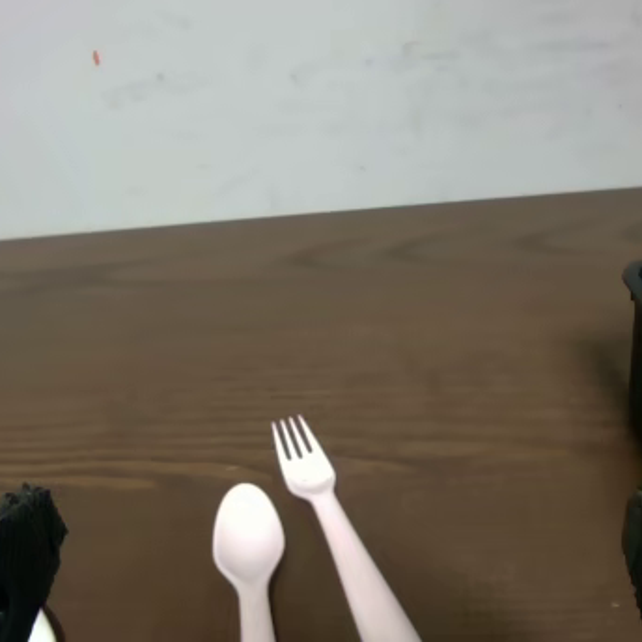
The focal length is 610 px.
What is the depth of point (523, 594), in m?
0.256
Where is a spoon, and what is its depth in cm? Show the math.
Location: (249, 536)
Opposite edges: (215, 562), (277, 562)
Size in pixels = 277 - 215 = 62 px
Physical size ≈ 2.8 cm
Depth = focal length * physical size / size in pixels = 610 * 2.8 / 62 = 27.5 cm
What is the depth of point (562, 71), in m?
0.549
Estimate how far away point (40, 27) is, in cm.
52.0
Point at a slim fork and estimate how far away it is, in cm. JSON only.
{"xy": [290, 437], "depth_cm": 34.2}
